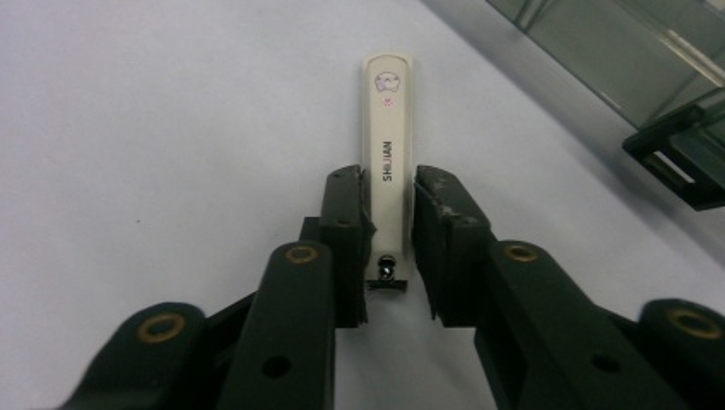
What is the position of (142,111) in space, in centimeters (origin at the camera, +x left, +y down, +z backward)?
(6.9, -2.9, -11.7)

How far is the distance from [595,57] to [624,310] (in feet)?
0.227

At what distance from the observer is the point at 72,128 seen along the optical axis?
0.117 m

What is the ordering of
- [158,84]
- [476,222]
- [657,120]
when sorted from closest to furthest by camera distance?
[476,222] < [657,120] < [158,84]

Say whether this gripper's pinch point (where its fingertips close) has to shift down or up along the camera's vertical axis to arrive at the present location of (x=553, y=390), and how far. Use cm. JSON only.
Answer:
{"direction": "down", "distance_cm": 1.8}

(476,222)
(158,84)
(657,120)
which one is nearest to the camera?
(476,222)

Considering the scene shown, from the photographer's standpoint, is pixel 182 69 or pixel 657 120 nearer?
pixel 657 120

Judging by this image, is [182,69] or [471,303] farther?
[182,69]

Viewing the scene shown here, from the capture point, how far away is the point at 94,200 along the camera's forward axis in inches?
4.47

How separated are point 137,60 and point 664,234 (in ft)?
0.549

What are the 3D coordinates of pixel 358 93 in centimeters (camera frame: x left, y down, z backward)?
(0.1, -3.4, -11.4)

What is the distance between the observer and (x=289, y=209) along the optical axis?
0.362 ft

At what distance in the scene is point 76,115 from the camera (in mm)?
118

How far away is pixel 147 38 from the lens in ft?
0.397

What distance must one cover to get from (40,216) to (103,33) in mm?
62

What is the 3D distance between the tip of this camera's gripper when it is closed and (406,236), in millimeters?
21

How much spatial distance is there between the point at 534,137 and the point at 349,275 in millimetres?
72

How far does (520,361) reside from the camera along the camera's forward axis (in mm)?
62

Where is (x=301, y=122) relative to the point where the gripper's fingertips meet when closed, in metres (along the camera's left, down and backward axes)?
(0.027, -0.032, -0.002)

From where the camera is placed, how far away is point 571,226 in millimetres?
105

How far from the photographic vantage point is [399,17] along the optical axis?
0.385ft

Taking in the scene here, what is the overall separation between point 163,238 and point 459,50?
0.350 ft

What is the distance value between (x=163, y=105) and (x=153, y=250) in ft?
0.150

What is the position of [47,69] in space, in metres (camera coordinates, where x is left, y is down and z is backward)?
(0.103, -0.044, -0.121)

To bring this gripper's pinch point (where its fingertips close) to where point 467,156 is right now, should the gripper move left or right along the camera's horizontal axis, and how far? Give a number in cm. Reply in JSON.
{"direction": "right", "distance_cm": 2.2}

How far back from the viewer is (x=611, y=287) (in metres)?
0.102
